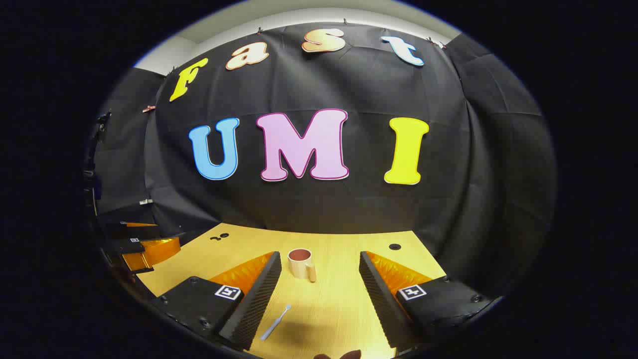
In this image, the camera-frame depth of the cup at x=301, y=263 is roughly 41cm.
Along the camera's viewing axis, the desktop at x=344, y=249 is 59cm out.
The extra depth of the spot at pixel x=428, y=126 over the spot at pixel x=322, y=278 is 9cm.
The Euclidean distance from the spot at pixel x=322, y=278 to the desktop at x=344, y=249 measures 19cm.
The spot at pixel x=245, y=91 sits 54cm from the camera.
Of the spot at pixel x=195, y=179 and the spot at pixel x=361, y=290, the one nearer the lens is the spot at pixel x=361, y=290.
